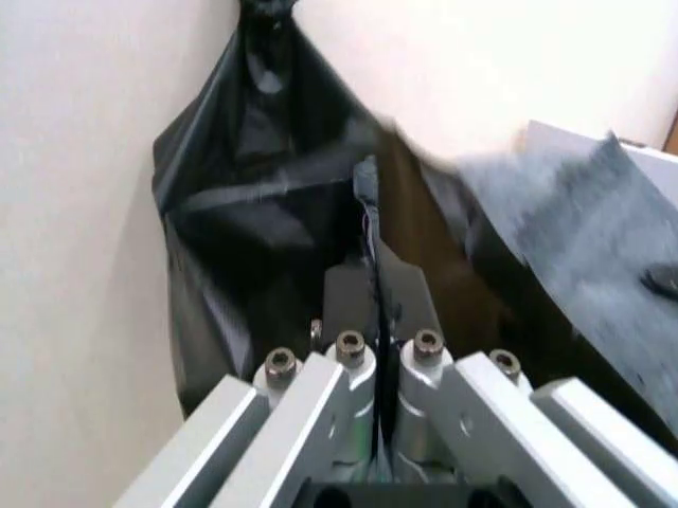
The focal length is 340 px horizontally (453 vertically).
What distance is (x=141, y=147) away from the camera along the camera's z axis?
35.0 centimetres

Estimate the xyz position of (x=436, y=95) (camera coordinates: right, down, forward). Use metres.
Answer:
(0.160, -0.202, 0.566)

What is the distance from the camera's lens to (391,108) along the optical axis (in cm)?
52.1

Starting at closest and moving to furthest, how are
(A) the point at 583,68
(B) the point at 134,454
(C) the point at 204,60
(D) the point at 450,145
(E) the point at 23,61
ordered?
(E) the point at 23,61 → (C) the point at 204,60 → (B) the point at 134,454 → (D) the point at 450,145 → (A) the point at 583,68

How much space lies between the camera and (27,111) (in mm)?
291

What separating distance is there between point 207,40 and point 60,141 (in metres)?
0.155

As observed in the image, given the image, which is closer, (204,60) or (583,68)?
(204,60)

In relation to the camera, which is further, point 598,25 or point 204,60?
point 598,25

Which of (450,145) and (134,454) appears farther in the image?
(450,145)

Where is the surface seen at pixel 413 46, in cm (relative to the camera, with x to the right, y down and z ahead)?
(10.8, -23.6, 50.6)

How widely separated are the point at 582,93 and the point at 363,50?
0.686m

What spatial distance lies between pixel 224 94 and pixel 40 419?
34.5 cm

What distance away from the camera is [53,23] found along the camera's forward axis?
28.3cm

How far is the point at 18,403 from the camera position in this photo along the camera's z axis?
36.2 cm

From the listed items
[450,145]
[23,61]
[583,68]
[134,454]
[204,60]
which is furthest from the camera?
[583,68]

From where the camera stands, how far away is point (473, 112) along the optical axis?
632mm

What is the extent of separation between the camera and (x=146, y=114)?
1.126ft

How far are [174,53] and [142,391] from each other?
314mm

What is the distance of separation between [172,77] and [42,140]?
121mm

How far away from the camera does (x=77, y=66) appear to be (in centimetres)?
30.0

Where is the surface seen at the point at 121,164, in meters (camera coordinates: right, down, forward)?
(-0.225, -0.072, 0.344)

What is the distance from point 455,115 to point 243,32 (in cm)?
39.8

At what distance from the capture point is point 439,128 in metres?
0.595
